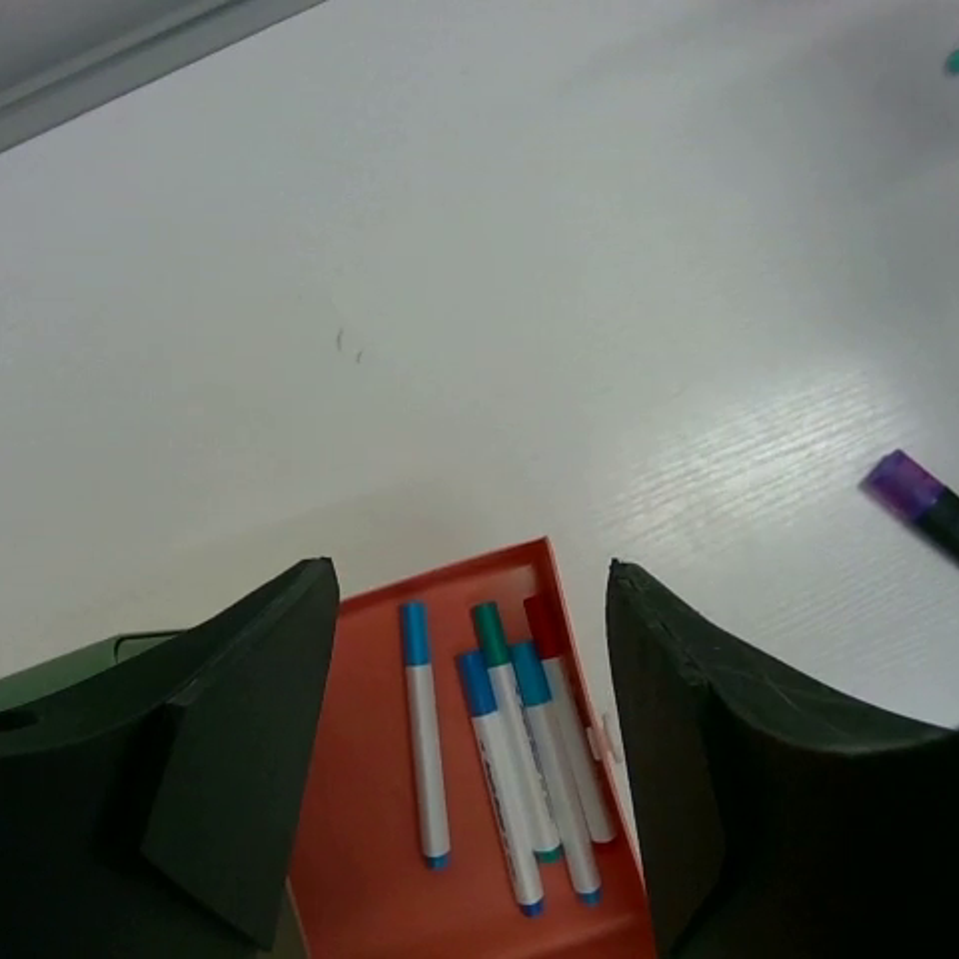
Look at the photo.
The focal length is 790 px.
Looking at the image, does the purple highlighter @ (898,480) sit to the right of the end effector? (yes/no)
yes
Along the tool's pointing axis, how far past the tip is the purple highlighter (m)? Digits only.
0.191
